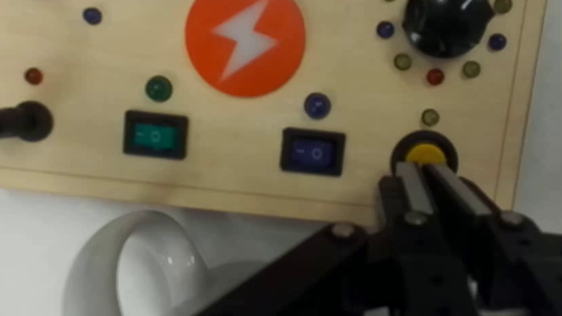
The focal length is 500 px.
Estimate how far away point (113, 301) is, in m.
0.130
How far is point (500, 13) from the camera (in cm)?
16.2
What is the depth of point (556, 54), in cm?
19.1
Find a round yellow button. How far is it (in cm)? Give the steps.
Location: (425, 153)
Edges: (407, 153), (444, 153)
Apparent span = 444 − 407 = 37 px
True span ≈ 1.3 cm
Depth = focal length × true span / apparent span = 500 × 1.3 / 37 = 17.6 cm
